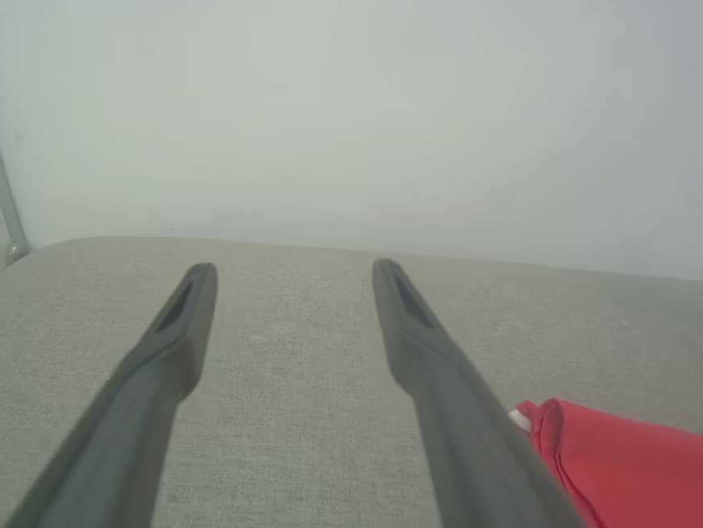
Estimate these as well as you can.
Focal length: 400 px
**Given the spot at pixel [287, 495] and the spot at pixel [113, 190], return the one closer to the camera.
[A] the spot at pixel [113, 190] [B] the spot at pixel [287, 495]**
B

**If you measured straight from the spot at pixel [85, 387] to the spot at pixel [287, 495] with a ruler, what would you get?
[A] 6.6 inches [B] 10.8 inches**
A

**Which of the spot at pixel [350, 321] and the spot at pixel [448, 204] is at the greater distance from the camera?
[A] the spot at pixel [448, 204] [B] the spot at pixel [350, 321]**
A

